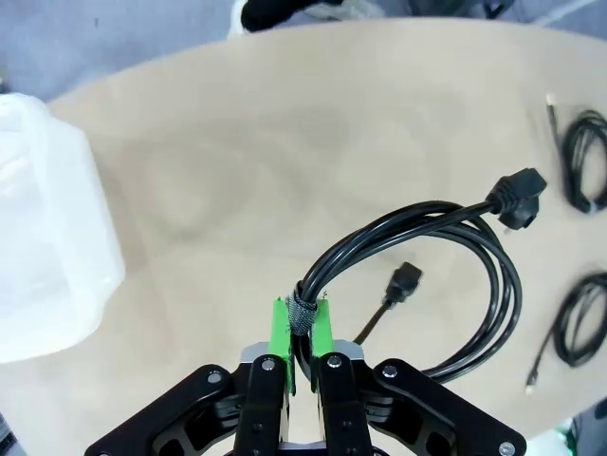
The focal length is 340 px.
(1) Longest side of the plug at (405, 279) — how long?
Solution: 4.8 cm
